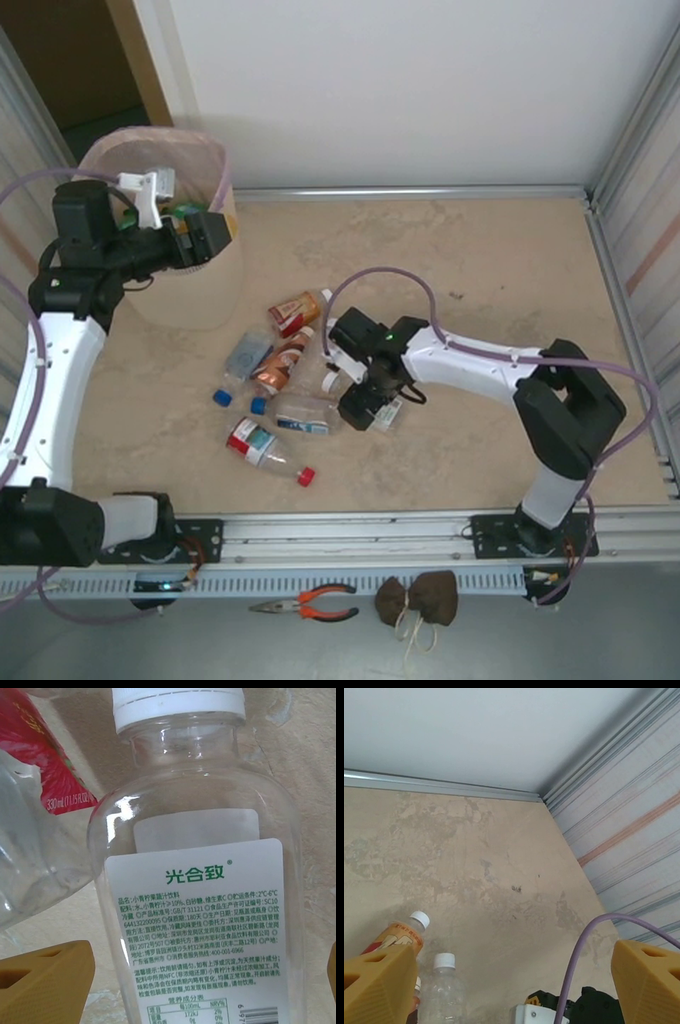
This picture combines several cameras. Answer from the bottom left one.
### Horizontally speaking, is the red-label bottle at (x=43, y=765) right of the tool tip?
No.

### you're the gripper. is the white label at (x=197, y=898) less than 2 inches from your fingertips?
Yes.

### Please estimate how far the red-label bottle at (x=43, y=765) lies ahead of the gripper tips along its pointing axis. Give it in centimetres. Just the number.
1.3

